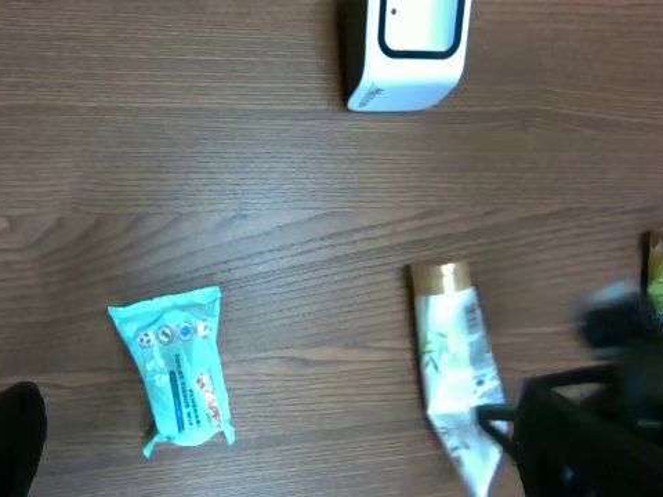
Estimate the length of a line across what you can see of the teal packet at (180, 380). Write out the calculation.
Actual span: about 11.7 cm
Edges: (163, 298), (194, 445)
Span in pixels = sqrt((194 - 163)^2 + (445 - 298)^2) = 150 px
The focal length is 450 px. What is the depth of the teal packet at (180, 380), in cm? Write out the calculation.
Distance from the camera = focal length * actual span / span in pixels = 450 * 11.7 / 150 = 35.1 cm
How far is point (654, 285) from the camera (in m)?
0.462
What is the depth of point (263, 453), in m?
0.382
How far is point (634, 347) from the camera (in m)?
0.259
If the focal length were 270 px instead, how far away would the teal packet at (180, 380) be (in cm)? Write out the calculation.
Distance from the camera = focal length * actual span / span in pixels = 270 * 11.7 / 150 = 21.1 cm
